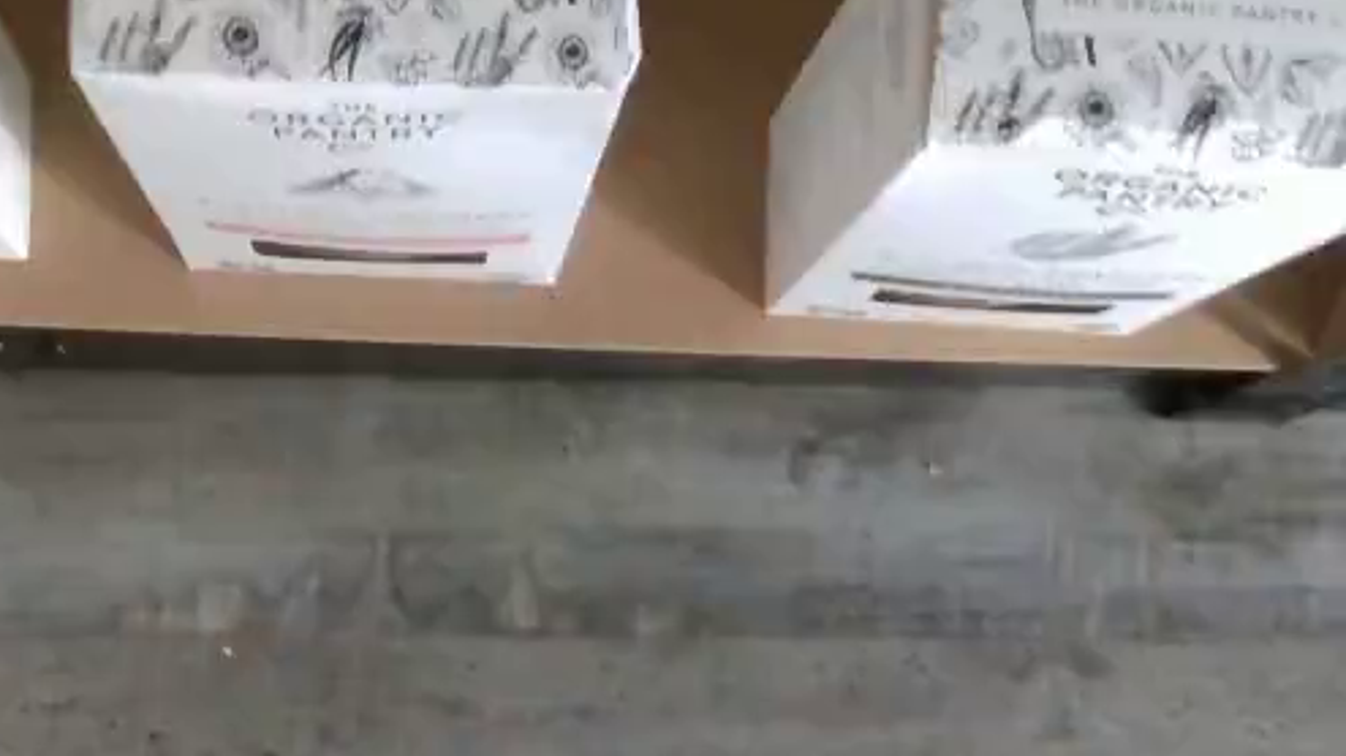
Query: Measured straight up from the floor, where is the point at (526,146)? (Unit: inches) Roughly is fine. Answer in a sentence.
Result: Its height is 8 inches.
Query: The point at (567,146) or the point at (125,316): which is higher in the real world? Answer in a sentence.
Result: The point at (567,146) is higher.
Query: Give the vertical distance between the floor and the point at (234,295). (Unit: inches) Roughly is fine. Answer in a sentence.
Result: Its height is 3 inches.
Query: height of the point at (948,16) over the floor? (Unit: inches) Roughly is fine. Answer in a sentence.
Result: It's 10 inches up.
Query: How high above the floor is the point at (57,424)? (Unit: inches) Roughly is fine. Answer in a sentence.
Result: Its height is 0 inches.
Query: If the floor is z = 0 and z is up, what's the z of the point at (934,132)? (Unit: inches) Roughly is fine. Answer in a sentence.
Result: It's 10 inches up.
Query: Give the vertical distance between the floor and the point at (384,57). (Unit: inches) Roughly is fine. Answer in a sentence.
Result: It's 10 inches up.
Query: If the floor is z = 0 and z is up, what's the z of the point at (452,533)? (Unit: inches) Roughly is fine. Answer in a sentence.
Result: It's 0 inches up.
